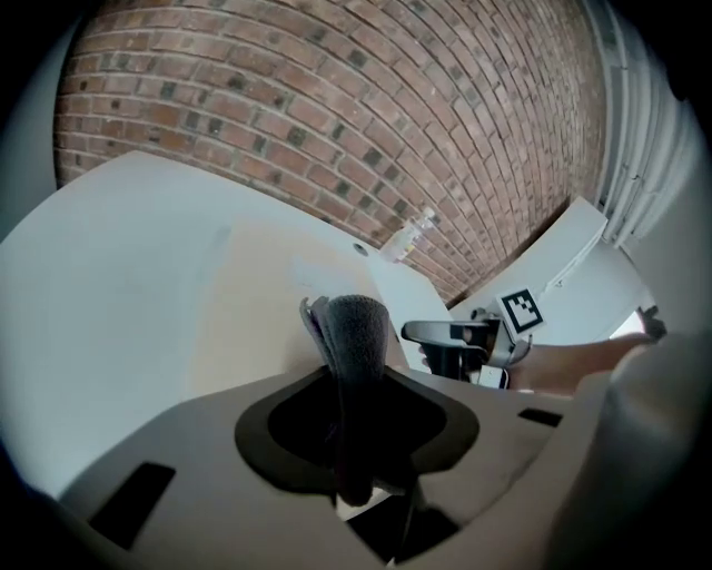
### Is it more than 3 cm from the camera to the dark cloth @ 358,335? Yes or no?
Yes.

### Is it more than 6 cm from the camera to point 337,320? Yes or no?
Yes.

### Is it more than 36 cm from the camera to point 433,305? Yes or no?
Yes.

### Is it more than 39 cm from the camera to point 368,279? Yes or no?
No.

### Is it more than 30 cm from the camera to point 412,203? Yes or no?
Yes.

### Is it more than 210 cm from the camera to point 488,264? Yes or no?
No.

